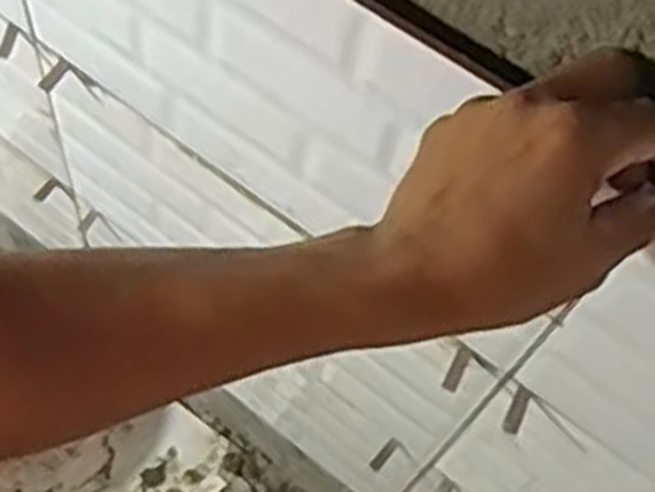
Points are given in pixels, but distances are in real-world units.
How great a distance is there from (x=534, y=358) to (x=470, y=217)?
0.269 metres

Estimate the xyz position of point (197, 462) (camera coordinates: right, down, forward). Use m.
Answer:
(-0.172, 0.285, 1.392)

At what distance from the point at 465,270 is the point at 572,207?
0.043 m

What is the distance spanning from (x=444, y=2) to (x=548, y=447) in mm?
370

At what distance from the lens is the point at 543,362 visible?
2.096 feet

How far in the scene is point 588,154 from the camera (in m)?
0.391

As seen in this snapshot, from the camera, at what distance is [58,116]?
0.860 meters

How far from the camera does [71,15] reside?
0.706 m

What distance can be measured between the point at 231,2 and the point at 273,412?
2.915 feet

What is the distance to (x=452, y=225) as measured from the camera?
39.4cm

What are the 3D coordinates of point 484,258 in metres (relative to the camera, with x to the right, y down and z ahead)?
(0.055, 0.004, 0.389)

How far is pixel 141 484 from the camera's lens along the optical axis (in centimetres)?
138.0

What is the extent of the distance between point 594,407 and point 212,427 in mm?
855

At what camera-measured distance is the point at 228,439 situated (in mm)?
1411

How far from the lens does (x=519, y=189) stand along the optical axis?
1.282 feet

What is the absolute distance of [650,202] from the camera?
1.431 feet

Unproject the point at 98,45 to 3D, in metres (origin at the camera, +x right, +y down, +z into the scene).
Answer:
(-0.157, -0.138, 0.712)

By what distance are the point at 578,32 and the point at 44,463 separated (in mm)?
1111
